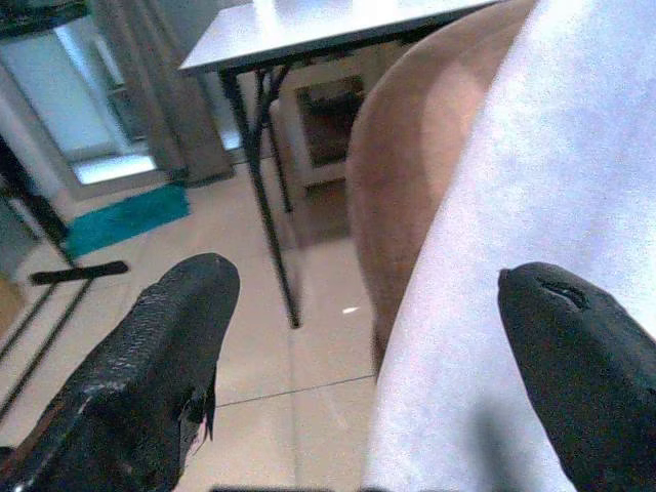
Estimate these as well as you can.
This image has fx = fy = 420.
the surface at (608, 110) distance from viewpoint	15.1 cm.
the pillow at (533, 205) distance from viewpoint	16.0 cm.
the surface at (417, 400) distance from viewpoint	17.4 cm.
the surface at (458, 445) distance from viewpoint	16.2 cm.
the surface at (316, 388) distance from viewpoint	89.0 cm.
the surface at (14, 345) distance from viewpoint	107.7 cm.
